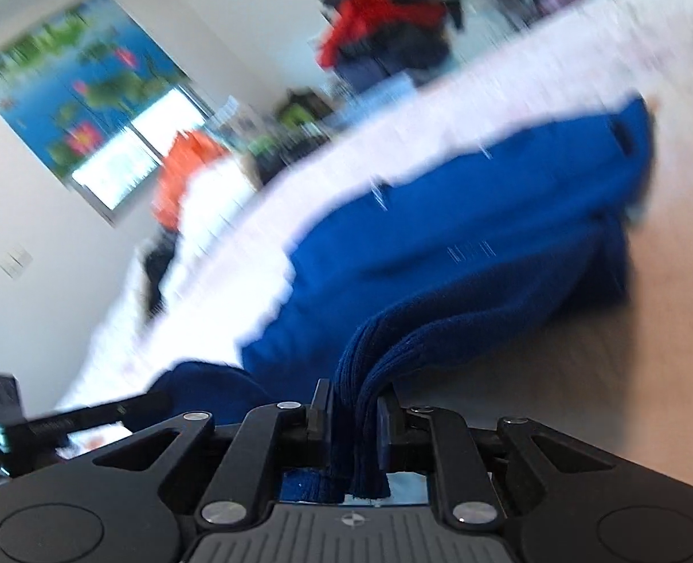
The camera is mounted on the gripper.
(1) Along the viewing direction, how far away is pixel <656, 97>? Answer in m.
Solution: 0.298
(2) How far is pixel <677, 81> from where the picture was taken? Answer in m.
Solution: 0.285
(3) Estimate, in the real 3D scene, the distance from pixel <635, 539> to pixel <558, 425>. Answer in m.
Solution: 0.172
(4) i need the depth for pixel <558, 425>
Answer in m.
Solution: 0.195
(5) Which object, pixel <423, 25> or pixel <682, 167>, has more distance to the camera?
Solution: pixel <423, 25>
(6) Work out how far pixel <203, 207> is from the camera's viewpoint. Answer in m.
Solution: 1.212
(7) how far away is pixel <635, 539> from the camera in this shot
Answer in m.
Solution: 0.042
